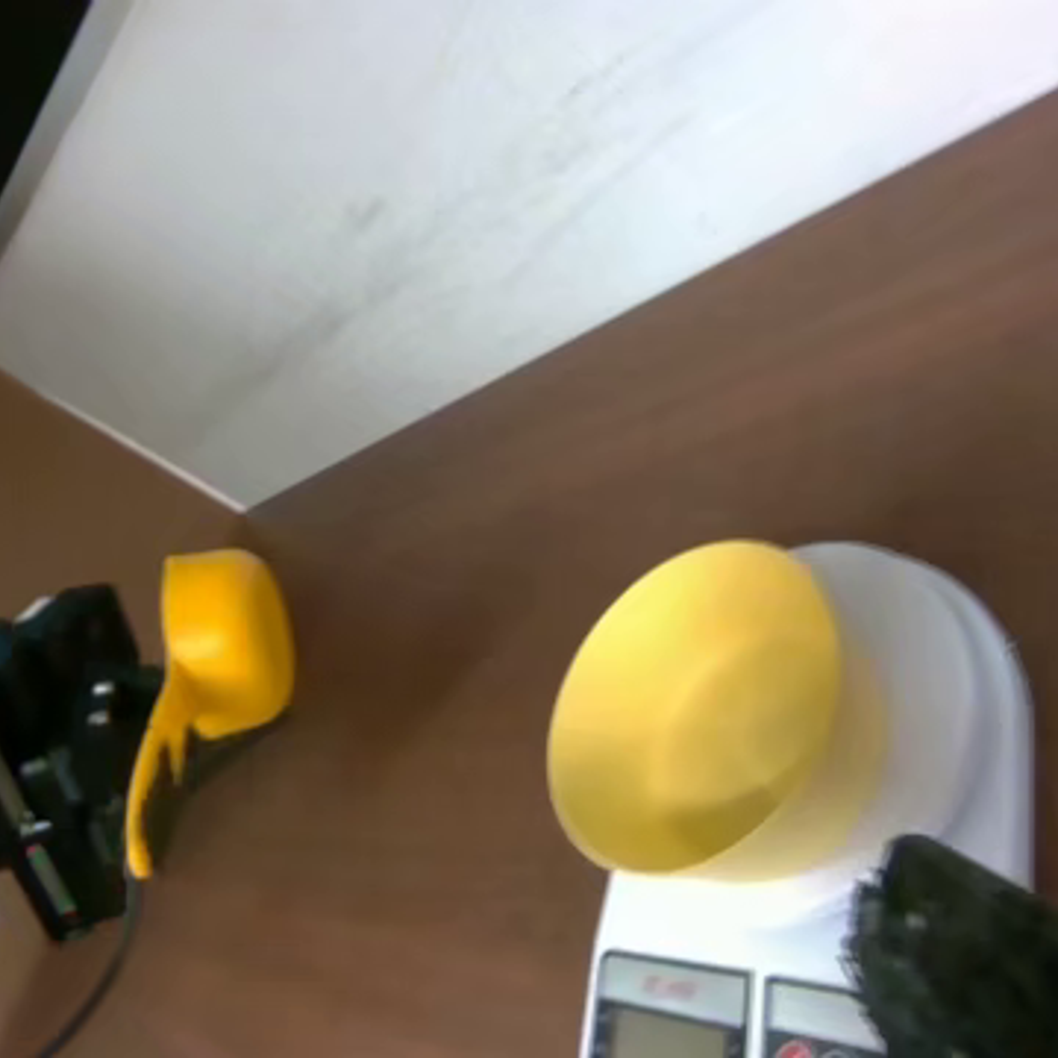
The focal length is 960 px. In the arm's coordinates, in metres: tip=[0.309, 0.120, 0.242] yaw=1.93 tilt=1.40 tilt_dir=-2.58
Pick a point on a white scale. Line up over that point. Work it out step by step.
White scale: pixel (718, 980)
Going straight down, the gripper lands: right of the image
Error right in the image: about -0.114 m
Error up in the image: about 0.098 m
Image right, in the arm's axes = (cos(yaw), sin(yaw)) = (cos(1.93), sin(1.93)) = (-0.352, 0.936)
Image up, in the arm's axes = (-sin(yaw), cos(yaw)) = (-0.936, -0.352)
Move = error right * image right + error up * image up = -0.114 * (-0.352, 0.936) + 0.098 * (-0.936, -0.352) = (-0.052, -0.141) m
Goal = tip + move = (0.309, 0.120) + (-0.052, -0.141) = (0.257, -0.021) m
Length of the move = sqrt((-0.052)^2 + (-0.141)^2) = 0.150 m
Lined up before the move (within 0.02 m)? 0.150 >= 0.02, so no
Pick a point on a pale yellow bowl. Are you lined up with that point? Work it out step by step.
Pale yellow bowl: pixel (700, 695)
Going straight down, the gripper lands: right of the image
Error right in the image: about -0.080 m
Error up in the image: about 0.190 m
Image right, in the arm's axes = (cos(yaw), sin(yaw)) = (cos(1.93), sin(1.93)) = (-0.352, 0.936)
Image up, in the arm's axes = (-sin(yaw), cos(yaw)) = (-0.936, -0.352)
Move = error right * image right + error up * image up = -0.080 * (-0.352, 0.936) + 0.190 * (-0.936, -0.352) = (-0.150, -0.142) m
Goal = tip + move = (0.309, 0.120) + (-0.150, -0.142) = (0.159, -0.022) m
Length of the move = sqrt((-0.150)^2 + (-0.142)^2) = 0.207 m
Lined up (within 0.02 m)? 0.207 >= 0.02, so no
